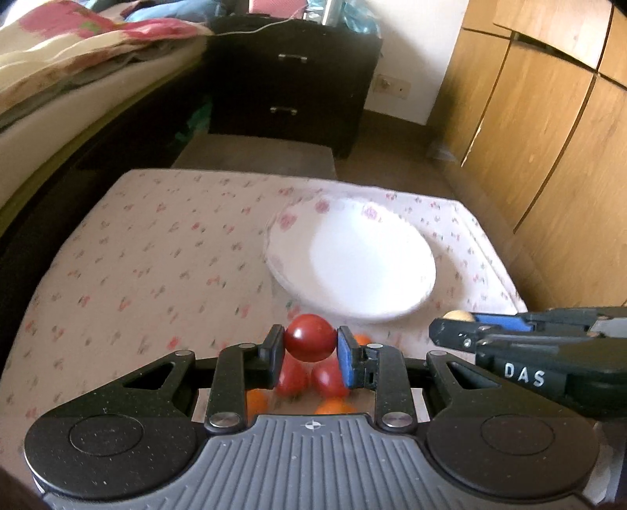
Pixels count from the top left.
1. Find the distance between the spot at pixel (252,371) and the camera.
Estimated at 10.2 cm.
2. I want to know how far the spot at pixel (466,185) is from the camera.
Somewhere near 104.3 cm.
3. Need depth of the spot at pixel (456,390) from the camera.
Roughly 6.8 cm from the viewpoint.
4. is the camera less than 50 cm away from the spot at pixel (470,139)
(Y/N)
N
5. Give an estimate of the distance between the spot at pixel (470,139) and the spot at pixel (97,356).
roughly 130.4 cm
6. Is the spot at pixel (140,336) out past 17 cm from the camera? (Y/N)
Y
